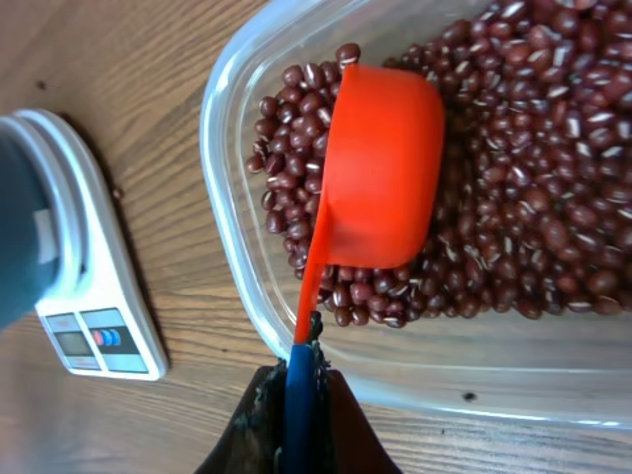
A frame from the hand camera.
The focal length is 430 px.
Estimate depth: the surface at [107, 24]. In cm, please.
26.9
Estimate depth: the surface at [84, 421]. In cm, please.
44.3
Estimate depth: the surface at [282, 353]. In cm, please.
13.8
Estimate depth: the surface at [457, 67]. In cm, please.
12.3
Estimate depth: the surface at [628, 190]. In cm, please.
10.7
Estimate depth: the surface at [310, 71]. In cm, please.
13.1
